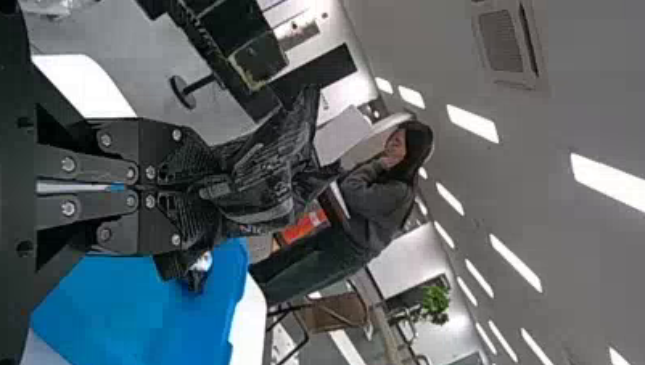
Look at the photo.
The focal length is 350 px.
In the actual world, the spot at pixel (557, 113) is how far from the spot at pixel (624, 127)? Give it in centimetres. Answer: 59.4
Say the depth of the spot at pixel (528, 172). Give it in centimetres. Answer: 361.7
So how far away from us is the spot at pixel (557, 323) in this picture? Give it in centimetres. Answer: 444.1
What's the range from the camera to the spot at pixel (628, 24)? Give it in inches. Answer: 77.8
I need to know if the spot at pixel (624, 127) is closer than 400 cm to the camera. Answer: yes
